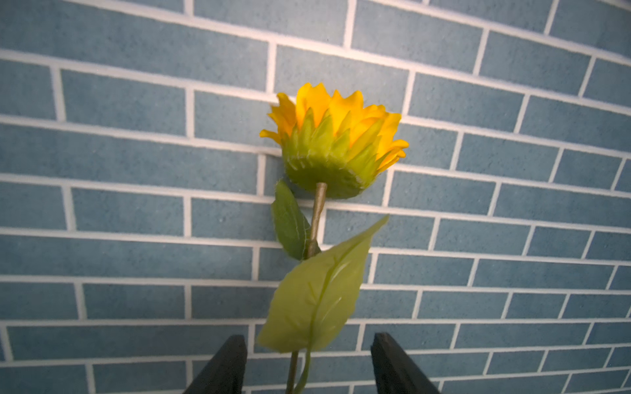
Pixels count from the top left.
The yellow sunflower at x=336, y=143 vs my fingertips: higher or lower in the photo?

Higher.

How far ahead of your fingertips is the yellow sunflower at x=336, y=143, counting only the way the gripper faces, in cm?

~6.3 centimeters.

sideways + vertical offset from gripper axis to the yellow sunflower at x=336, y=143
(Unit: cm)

1.5 centimeters right, 6.3 centimeters up.

